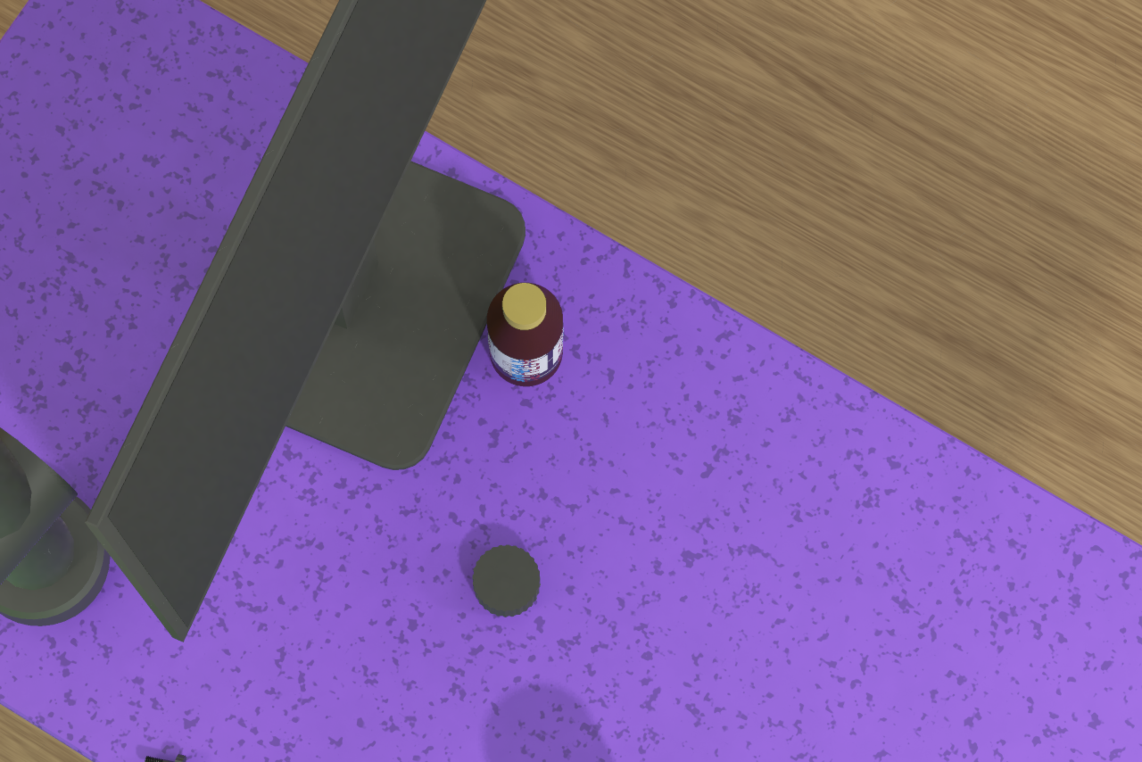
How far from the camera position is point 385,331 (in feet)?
6.72

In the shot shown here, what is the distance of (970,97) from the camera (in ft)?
10.03

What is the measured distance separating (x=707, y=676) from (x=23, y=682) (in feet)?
1.59

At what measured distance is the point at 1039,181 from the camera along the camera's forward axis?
3032 millimetres

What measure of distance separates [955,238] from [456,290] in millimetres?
1083

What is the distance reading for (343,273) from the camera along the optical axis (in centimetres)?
189.6

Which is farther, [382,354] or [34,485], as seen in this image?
[382,354]

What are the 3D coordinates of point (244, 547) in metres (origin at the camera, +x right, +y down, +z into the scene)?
(-0.234, 0.119, 2.015)

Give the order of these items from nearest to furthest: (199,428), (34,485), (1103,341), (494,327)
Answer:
(199,428), (34,485), (494,327), (1103,341)

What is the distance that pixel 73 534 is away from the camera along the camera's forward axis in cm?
198.1

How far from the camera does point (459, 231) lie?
2067 millimetres

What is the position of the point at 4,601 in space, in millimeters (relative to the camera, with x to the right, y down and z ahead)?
(-396, 155, 1968)

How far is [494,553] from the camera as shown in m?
1.99

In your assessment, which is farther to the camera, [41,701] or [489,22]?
[489,22]

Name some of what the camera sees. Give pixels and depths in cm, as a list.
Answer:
- cap (506, 581): 198.6 cm
- bottle (525, 334): 195.1 cm

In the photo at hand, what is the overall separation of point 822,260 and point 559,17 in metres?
0.40

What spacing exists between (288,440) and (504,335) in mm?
191

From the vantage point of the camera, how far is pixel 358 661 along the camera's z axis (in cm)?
199.4
